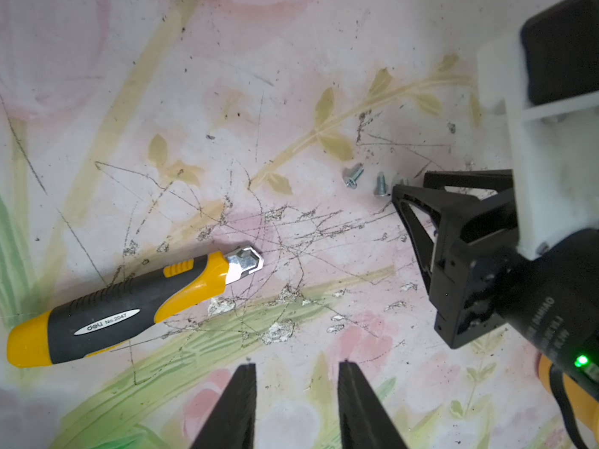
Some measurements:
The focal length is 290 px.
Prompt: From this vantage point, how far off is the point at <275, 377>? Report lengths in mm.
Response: 245 mm.

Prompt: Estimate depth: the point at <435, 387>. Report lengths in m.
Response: 0.294 m.

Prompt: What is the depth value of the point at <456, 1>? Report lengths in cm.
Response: 20.6 cm.

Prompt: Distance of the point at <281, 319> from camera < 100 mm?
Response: Nope.

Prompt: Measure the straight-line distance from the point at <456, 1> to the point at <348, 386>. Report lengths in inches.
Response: 9.9 in.

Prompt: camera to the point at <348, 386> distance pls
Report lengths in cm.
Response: 8.3 cm.

